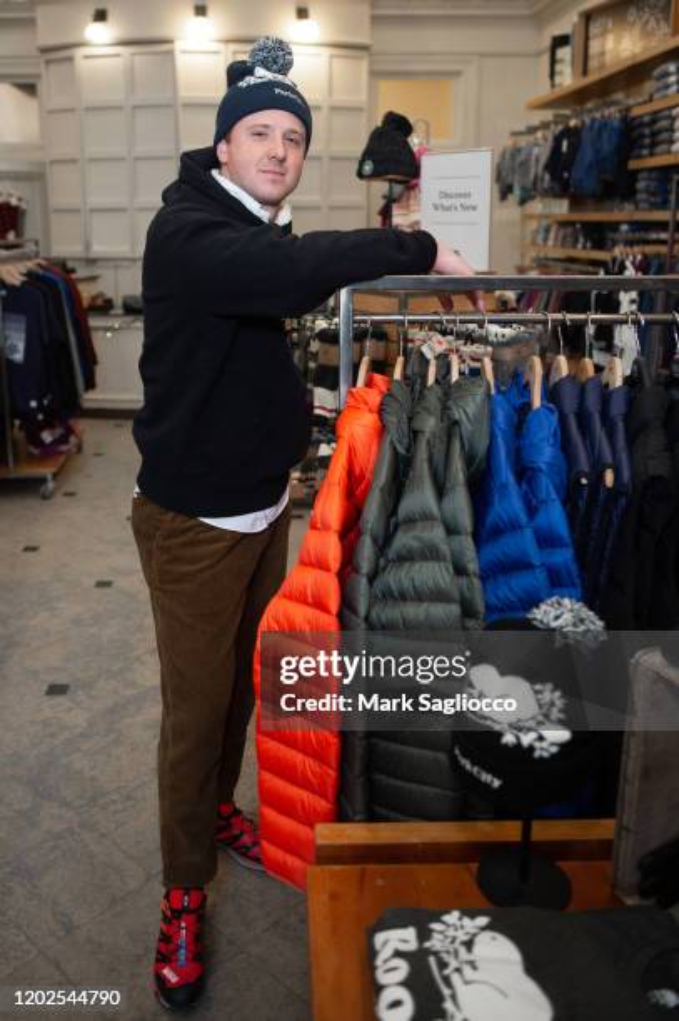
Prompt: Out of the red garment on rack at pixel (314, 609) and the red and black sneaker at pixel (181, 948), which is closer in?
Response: The red garment on rack.

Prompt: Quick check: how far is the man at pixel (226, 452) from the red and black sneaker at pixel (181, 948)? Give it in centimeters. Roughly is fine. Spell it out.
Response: Ninety-five centimetres.

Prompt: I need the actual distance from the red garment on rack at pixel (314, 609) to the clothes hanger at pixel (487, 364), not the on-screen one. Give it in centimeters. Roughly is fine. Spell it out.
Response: Sixty-one centimetres.

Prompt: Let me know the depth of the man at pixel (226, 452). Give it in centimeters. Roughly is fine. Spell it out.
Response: Two hundred forty-two centimetres.

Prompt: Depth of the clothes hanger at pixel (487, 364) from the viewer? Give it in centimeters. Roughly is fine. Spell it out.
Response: Two hundred fifty-seven centimetres.

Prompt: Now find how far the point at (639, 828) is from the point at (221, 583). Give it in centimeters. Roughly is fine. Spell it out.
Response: Ninety-one centimetres.

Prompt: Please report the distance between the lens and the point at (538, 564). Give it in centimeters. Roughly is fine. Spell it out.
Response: Two hundred twenty-six centimetres.

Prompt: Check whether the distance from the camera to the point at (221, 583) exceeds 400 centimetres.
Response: No.

